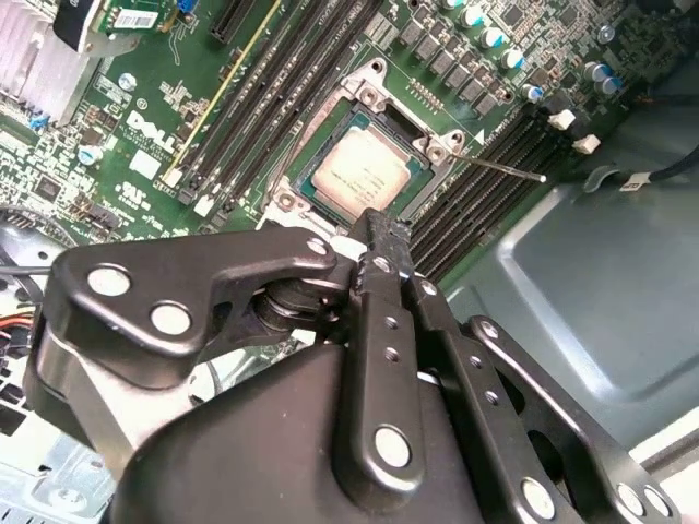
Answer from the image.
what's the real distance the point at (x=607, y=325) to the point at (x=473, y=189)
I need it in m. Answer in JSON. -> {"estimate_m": 0.100}
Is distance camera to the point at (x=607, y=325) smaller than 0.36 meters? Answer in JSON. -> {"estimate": true}
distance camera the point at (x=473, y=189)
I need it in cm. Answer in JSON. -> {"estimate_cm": 24.0}
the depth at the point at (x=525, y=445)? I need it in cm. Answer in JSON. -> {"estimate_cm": 7.7}
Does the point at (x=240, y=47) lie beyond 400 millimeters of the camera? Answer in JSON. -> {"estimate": false}
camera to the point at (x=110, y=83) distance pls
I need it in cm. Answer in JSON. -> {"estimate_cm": 21.3}
